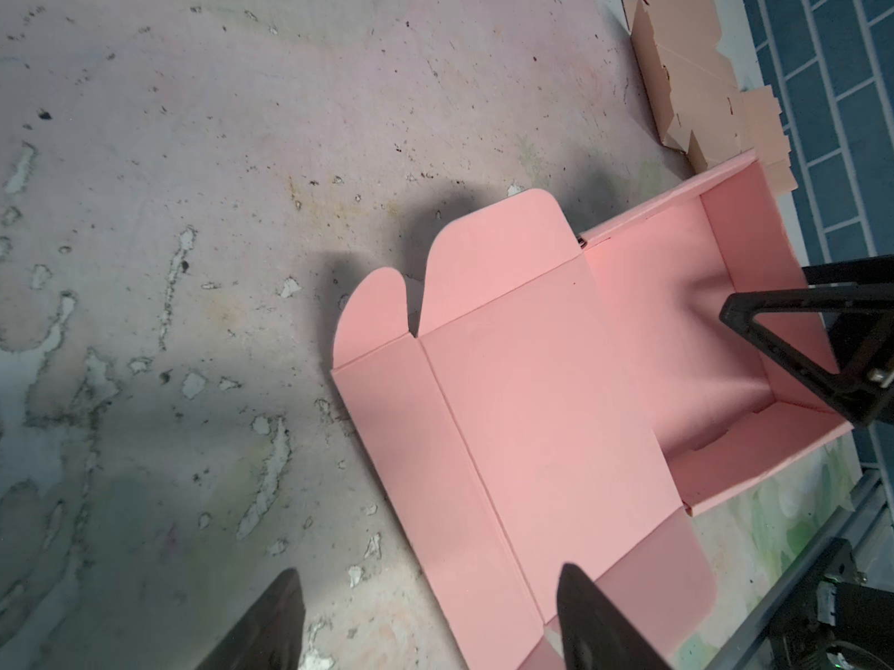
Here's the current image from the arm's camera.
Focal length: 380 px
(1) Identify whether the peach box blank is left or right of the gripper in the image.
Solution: Right
